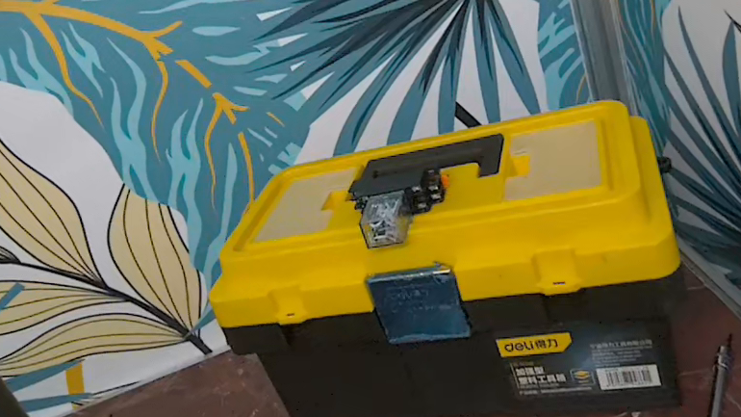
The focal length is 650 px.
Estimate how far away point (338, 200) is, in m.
0.556
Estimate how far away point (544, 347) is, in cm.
47.8
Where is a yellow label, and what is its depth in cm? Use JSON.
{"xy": [528, 345], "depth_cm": 48.0}
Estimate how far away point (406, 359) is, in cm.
51.0
